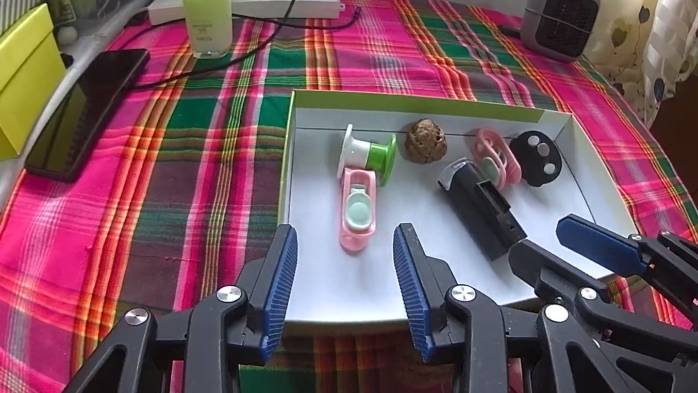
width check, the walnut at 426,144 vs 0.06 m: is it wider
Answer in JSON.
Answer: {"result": false}
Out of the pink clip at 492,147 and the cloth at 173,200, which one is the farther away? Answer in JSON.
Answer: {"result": "pink clip"}
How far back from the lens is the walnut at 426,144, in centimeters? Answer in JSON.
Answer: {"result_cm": 20.3}
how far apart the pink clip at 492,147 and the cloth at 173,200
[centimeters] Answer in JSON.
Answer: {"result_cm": 22.7}
